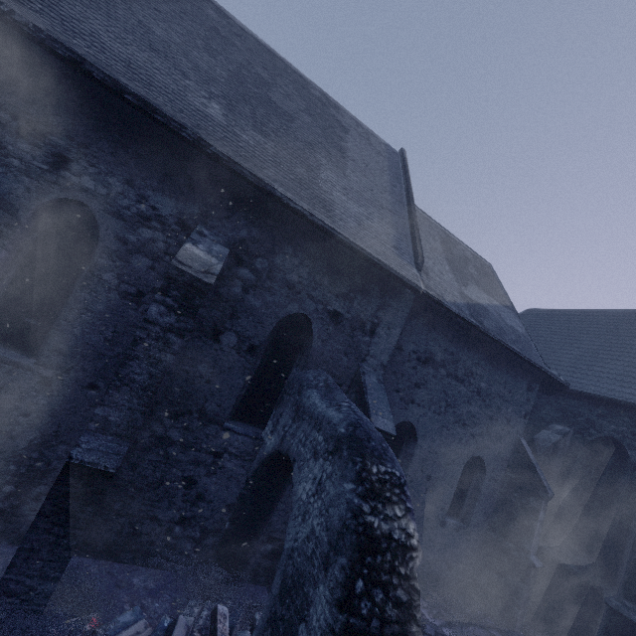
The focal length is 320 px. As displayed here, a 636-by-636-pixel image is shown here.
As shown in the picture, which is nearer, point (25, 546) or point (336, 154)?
point (25, 546)

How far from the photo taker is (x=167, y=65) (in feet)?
21.0

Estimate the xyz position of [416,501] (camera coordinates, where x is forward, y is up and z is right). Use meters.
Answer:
(8.48, -4.89, 2.64)

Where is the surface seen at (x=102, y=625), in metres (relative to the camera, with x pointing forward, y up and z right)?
(4.34, -4.19, -2.93)

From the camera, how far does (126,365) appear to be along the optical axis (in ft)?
15.0

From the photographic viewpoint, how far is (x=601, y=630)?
7.51 metres

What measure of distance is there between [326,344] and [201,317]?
2638 mm

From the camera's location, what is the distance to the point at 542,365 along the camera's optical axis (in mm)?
9727

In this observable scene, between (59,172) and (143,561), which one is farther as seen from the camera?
(143,561)

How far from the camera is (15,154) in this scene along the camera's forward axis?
488 centimetres

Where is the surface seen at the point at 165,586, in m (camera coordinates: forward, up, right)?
(5.50, -4.65, -2.64)

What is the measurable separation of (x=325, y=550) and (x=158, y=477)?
13.2 feet

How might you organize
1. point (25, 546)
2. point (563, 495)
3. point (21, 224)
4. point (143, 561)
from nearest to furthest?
1. point (25, 546)
2. point (21, 224)
3. point (143, 561)
4. point (563, 495)

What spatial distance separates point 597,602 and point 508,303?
350 inches

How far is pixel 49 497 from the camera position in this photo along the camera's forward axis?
13.2ft

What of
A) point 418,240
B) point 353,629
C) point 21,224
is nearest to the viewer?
point 353,629

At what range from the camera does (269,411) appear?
687 cm

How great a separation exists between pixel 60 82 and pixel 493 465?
520 inches

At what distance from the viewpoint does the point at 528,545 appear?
8.75 metres

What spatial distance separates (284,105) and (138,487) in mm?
9598

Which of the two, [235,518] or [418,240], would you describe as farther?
[418,240]

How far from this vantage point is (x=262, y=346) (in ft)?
22.2

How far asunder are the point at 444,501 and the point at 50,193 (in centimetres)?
1119
